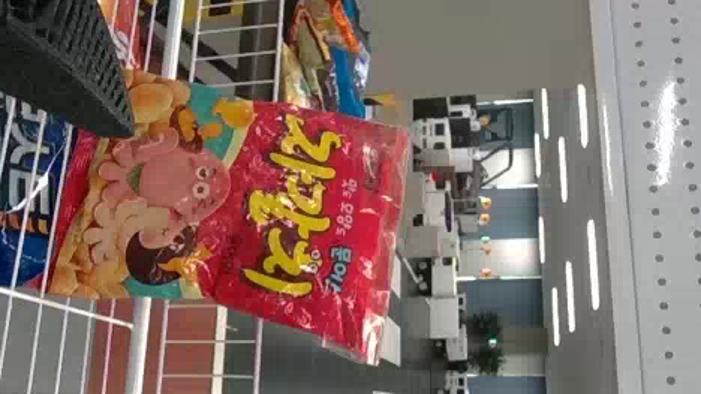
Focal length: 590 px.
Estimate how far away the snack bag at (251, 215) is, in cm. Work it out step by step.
Actual size ≈ 21.9 cm
Endpoints: (68, 174), (394, 247)
Apparent size = sqrt((394 - 68)^2 + (247 - 174)^2) = 334 px
Distance from the camera = focal length * actual size / apparent size = 590 * 21.9 / 334 = 38.7 cm
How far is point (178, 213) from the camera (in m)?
0.366
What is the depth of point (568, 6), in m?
1.944
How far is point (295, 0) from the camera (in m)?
1.337
